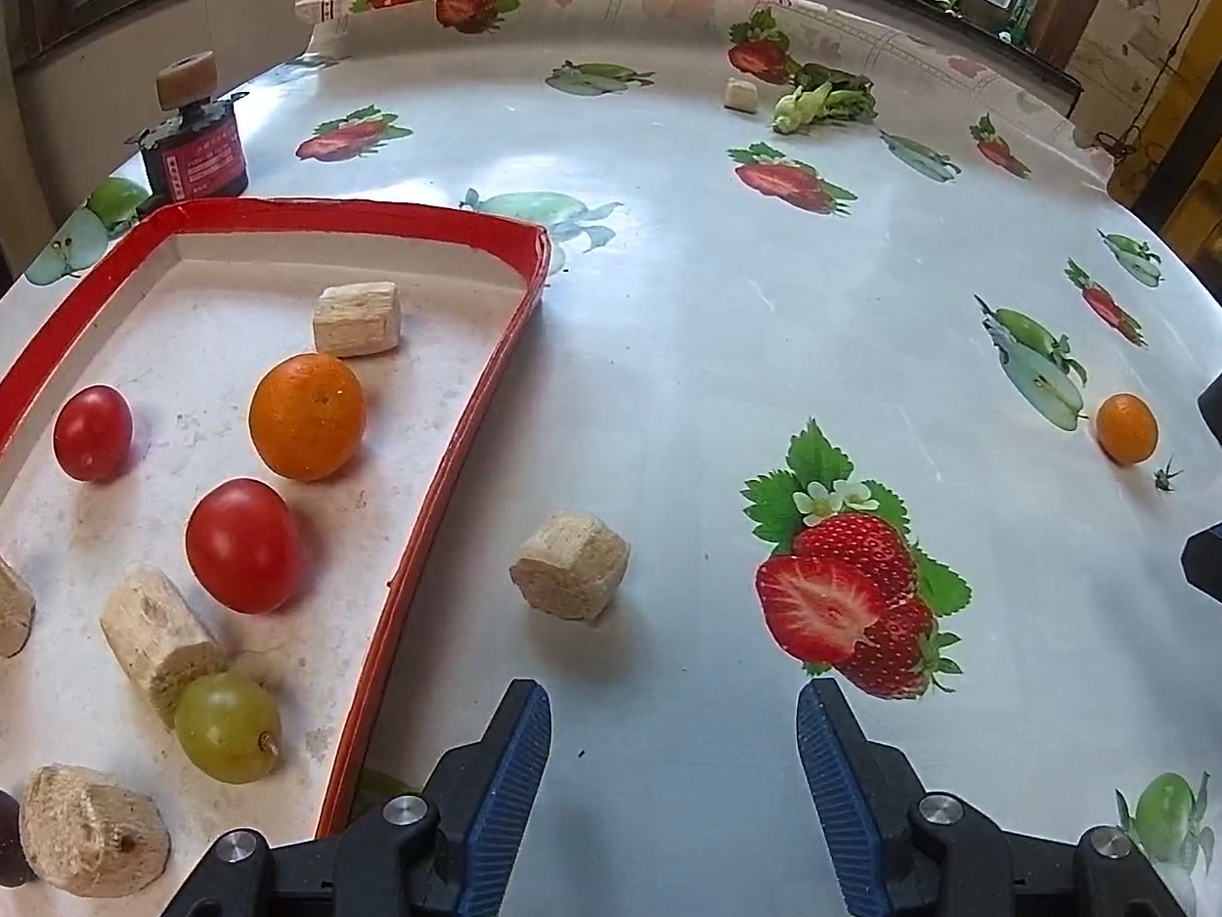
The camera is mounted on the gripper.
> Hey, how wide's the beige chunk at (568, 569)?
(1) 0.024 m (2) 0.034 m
(1)
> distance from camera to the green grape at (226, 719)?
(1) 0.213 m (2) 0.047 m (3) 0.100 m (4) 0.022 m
(3)
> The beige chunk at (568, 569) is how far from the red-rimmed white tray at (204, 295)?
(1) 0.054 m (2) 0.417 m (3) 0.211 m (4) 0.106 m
(3)
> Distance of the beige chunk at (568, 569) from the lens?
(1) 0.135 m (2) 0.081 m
(1)
